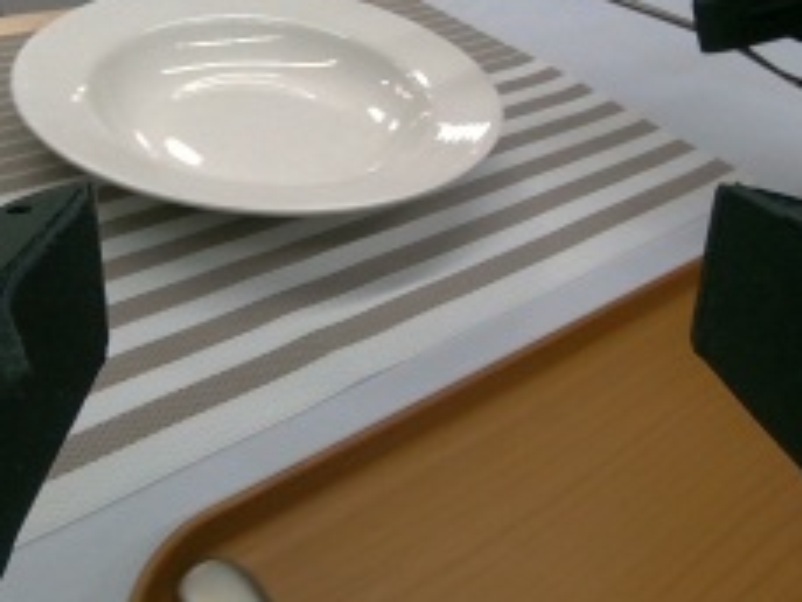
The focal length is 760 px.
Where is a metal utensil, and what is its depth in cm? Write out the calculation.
Position in the image: (225, 596)
Opposite edges: (176, 595), (267, 595)
Size in the image = 267 - 176 = 91 px
Real size: about 2.1 cm
Depth = focal length * real size / size in the image = 760 * 2.1 / 91 = 17.5 cm
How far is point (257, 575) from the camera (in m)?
0.187
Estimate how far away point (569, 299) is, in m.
0.291
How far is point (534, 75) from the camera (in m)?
0.452
